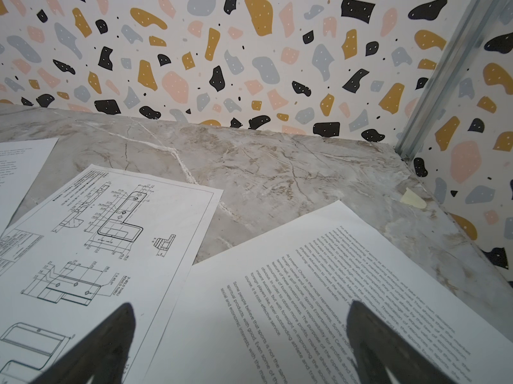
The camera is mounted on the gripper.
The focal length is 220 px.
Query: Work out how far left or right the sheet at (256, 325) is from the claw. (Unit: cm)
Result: Right 1.3 centimeters.
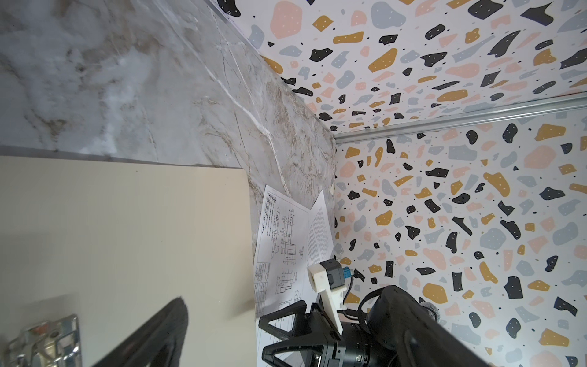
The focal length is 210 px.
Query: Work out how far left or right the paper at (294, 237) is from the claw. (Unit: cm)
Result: Right 1.5 centimeters.
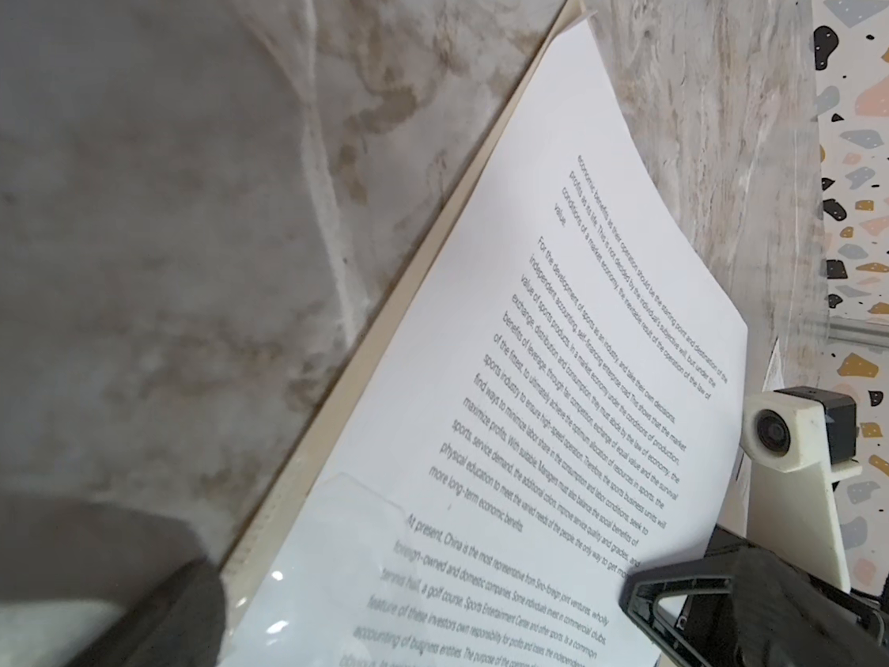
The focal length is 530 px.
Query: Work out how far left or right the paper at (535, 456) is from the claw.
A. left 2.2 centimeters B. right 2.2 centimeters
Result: B.
